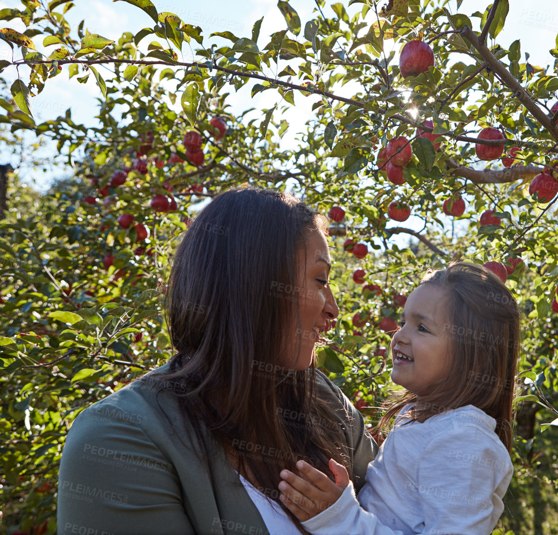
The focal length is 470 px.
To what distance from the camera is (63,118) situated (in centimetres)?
258

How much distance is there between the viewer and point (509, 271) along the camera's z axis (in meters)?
1.86

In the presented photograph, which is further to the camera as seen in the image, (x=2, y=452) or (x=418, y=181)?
(x=2, y=452)

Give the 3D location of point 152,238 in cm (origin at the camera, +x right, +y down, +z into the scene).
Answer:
(-68, -16, 256)

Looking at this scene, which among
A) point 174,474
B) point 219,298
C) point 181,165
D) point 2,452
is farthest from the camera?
point 181,165

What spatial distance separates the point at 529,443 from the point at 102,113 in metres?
2.96

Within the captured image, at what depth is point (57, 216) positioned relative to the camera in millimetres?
3615

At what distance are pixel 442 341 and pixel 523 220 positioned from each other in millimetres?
755

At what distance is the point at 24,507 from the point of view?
2.74 metres

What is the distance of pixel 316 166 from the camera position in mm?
2791

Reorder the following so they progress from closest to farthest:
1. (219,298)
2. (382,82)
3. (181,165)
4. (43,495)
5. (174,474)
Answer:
(174,474)
(219,298)
(382,82)
(43,495)
(181,165)

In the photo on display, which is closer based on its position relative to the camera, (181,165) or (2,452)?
(2,452)

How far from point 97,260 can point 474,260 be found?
2.37 meters

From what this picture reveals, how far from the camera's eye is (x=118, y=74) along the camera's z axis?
8.00 feet

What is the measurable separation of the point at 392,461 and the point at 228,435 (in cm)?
52

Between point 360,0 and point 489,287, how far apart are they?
0.95 m

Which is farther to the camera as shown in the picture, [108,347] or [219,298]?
[108,347]

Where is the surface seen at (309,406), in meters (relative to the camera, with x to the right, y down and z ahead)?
(0.09, 0.41, 1.39)

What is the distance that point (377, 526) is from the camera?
1115mm

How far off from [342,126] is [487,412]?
3.35 ft

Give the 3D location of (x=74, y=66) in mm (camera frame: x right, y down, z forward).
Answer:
(-617, -605, 1429)

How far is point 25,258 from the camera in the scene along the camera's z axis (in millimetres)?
2768

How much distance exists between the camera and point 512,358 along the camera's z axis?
1.55 meters
